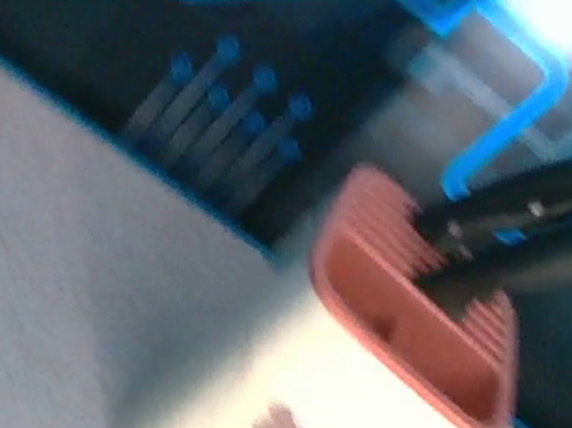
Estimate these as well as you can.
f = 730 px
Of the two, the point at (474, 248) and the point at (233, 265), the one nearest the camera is the point at (474, 248).
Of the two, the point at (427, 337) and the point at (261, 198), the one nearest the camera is the point at (427, 337).
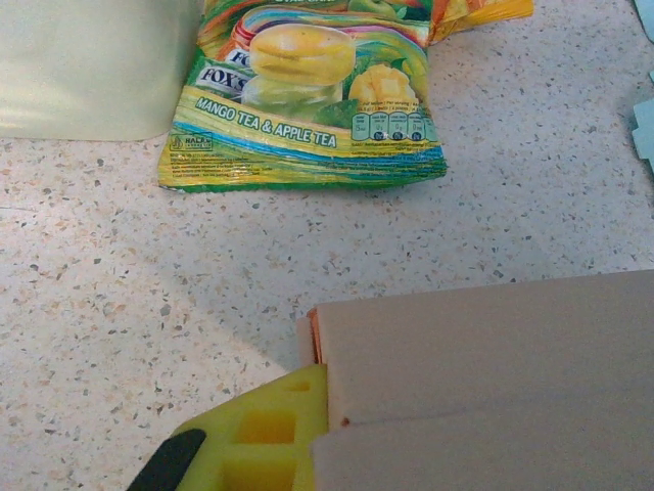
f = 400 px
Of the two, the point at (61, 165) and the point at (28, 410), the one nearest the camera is the point at (28, 410).
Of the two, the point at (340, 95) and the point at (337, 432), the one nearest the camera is the point at (337, 432).
